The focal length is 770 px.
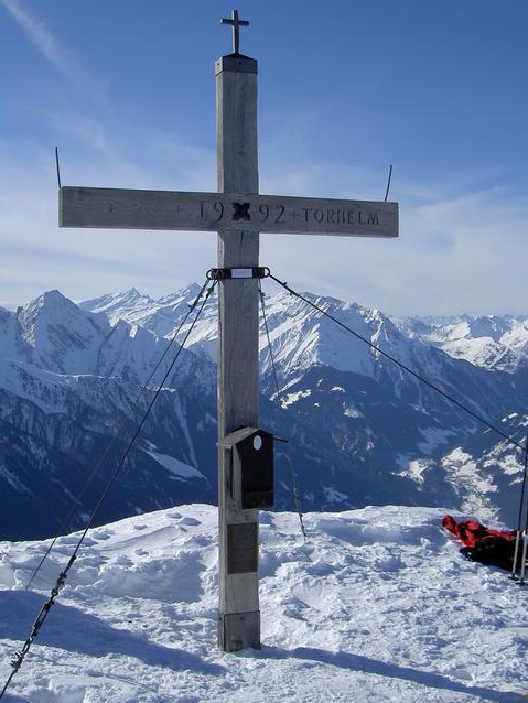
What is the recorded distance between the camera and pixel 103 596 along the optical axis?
391 inches

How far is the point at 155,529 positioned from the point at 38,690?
6339 millimetres

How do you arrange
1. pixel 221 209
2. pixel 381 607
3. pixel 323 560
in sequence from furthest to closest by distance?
pixel 323 560 > pixel 381 607 > pixel 221 209

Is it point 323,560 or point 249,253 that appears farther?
point 323,560

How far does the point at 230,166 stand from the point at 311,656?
5231mm

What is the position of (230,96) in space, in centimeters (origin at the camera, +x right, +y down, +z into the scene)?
(-35, -274, 816)

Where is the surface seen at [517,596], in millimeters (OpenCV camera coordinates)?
(3397, 3283, 10396)

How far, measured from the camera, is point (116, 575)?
10479 mm

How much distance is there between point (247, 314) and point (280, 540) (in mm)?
5313

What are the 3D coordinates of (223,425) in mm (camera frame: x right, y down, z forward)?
(-442, 802, 8326)

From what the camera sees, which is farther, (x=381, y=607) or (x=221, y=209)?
(x=381, y=607)

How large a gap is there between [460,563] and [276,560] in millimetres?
2837

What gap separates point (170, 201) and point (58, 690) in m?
4.77

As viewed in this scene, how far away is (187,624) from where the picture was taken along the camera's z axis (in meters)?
9.08

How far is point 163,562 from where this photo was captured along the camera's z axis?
1106 centimetres

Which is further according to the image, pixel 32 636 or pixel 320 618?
pixel 320 618

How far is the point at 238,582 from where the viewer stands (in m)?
8.27

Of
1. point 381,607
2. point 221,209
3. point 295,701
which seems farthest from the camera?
point 381,607

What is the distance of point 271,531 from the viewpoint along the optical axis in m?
12.6

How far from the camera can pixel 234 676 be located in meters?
7.42

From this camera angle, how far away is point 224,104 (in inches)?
321

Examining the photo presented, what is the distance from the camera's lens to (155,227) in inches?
314

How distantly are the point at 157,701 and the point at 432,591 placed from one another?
15.7ft
